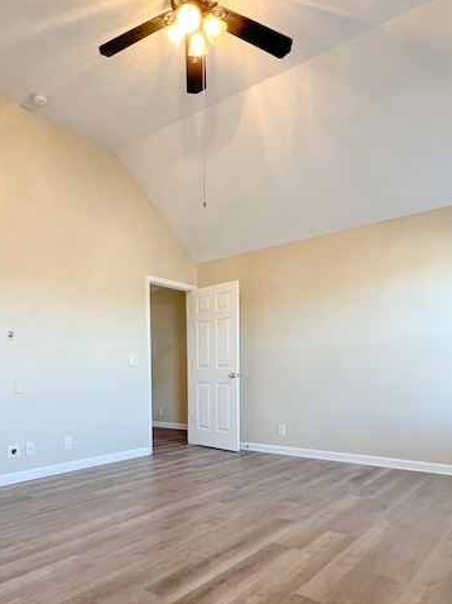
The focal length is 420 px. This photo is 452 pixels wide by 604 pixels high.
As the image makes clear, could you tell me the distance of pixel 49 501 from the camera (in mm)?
2901

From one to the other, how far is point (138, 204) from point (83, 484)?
3.31 metres

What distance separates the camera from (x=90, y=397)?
4.23 m

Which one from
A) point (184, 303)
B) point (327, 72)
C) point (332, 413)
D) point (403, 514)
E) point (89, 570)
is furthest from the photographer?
point (184, 303)

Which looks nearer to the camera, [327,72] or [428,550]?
[428,550]

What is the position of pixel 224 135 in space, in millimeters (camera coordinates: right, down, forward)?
(-56, -1532, 4555)

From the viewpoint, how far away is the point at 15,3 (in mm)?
3037

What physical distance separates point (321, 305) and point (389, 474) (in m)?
1.98

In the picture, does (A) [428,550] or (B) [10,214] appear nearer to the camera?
(A) [428,550]

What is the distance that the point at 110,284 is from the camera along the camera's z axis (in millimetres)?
4694

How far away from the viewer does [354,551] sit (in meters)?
2.12

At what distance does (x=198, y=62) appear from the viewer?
3032 mm

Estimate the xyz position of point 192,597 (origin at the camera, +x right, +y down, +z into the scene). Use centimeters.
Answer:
(-14, 131, 160)

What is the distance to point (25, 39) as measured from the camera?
3344 millimetres

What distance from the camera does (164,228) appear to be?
5597 mm

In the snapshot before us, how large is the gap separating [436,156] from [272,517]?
3.36 m

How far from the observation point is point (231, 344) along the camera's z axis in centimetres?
526

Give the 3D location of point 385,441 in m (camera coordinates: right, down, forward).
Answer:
(1.66, 1.50, 4.29)

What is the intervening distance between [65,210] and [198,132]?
154 cm

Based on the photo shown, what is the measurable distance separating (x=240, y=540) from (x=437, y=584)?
101 centimetres

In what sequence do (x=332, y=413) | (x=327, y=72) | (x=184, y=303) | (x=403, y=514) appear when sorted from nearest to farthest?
(x=403, y=514), (x=327, y=72), (x=332, y=413), (x=184, y=303)

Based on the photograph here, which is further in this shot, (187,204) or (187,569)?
(187,204)

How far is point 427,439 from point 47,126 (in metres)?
4.79
